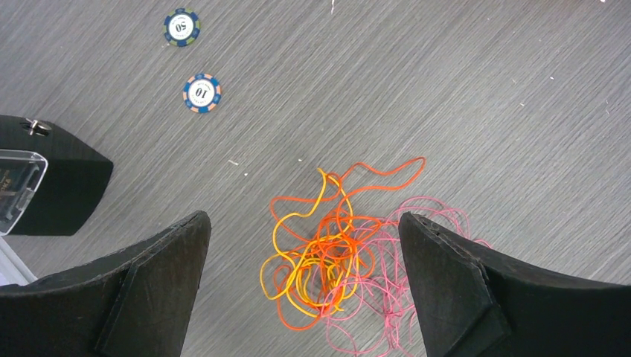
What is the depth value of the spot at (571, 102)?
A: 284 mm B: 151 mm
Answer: A
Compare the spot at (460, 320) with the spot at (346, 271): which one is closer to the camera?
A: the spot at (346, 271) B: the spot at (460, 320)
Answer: B
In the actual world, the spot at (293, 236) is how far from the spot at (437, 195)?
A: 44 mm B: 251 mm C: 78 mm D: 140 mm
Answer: D
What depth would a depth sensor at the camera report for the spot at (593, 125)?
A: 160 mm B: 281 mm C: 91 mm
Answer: B
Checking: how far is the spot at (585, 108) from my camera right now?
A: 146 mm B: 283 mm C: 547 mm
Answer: B
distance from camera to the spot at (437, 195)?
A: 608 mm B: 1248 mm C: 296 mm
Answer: C
